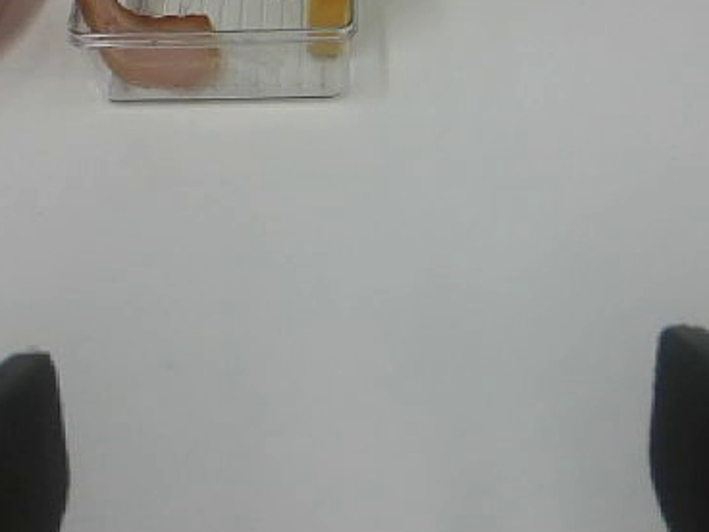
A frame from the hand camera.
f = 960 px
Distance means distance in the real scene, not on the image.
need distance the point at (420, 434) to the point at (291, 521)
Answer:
Looks like 0.057 m.
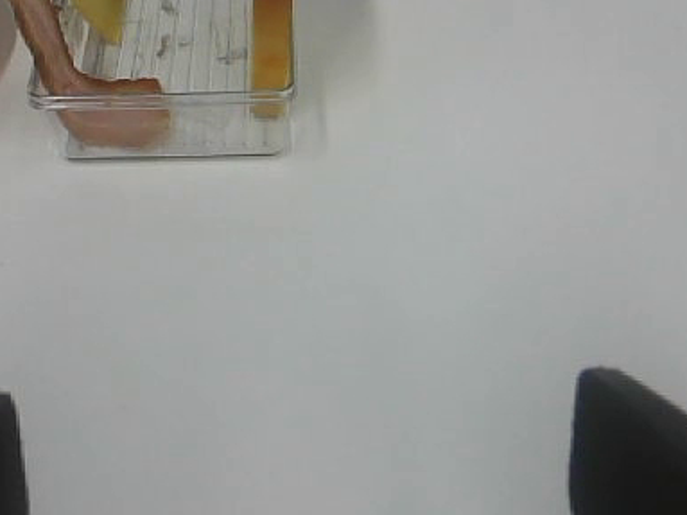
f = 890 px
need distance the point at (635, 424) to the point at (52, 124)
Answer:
Looks like 0.395 m.
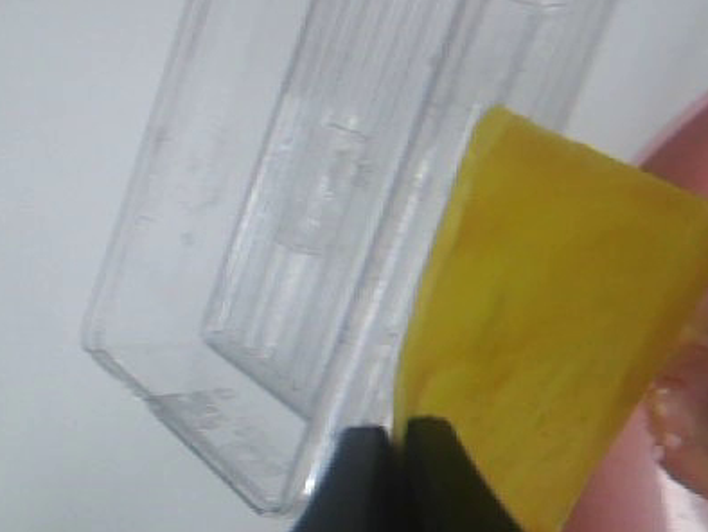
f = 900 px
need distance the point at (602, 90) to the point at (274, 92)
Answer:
Looks like 0.152 m.
